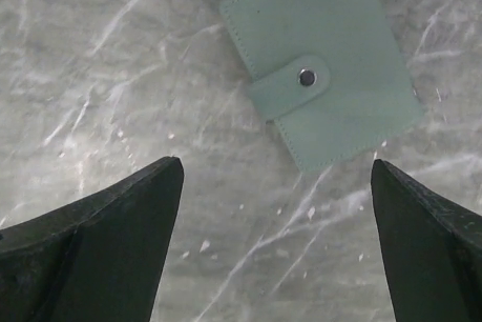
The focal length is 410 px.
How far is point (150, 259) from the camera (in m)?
0.114
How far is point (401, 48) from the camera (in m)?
0.234
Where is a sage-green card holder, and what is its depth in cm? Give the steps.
Position in the image: (312, 37)
Opposite edges: (248, 88), (392, 34)
Apparent size = sqrt((392 - 248)^2 + (88 - 34)^2) = 154 px
Real size: about 8.0 cm
Depth = focal length * real size / apparent size = 410 * 8.0 / 154 = 21.3 cm
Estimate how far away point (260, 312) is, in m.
0.268
